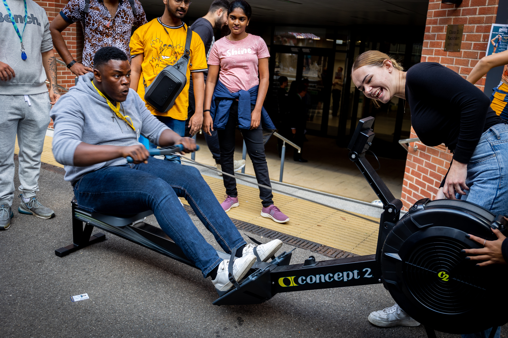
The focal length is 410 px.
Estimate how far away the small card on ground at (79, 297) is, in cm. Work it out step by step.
Edges: (70, 299), (88, 295)
Real size: about 10.9 cm
Apparent size = sqrt((88 - 70)^2 + (299 - 295)^2) = 18 px
Distance = focal length * real size / apparent size = 410 * 10.9 / 18 = 248.3 cm
